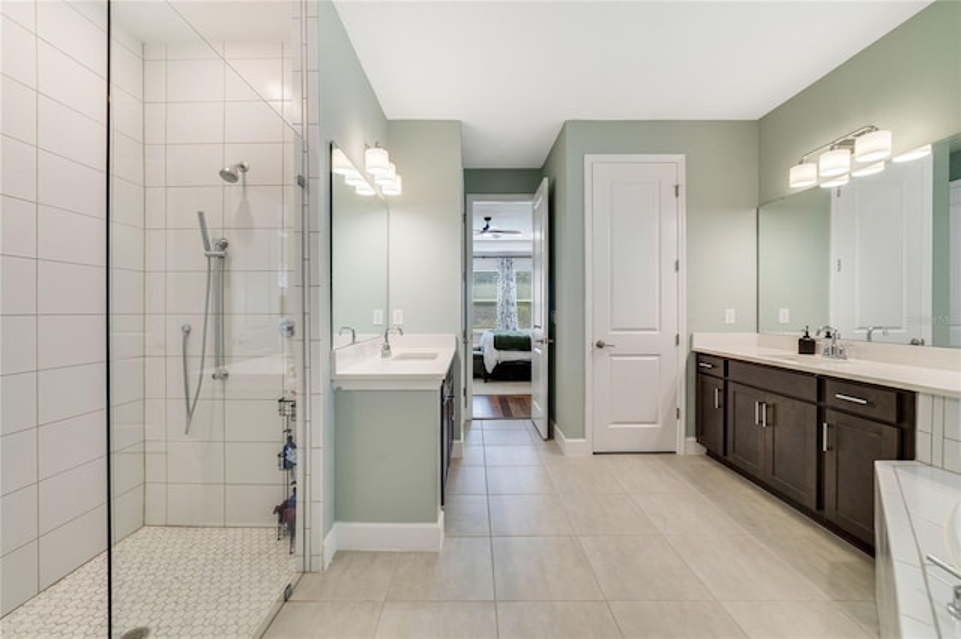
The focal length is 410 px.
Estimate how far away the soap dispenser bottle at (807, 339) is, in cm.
282.2
